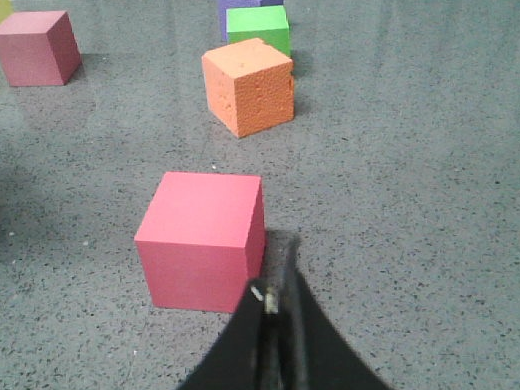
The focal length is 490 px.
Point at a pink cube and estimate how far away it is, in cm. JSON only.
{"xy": [200, 240], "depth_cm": 26.5}
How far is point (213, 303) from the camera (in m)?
0.295
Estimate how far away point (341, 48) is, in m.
0.583
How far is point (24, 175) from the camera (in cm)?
41.6
